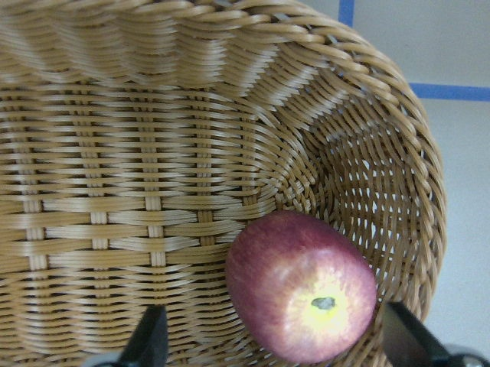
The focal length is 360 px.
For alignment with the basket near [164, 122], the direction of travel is left.
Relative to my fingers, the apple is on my right.
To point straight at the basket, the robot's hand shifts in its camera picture up.
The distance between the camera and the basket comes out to 8 inches.
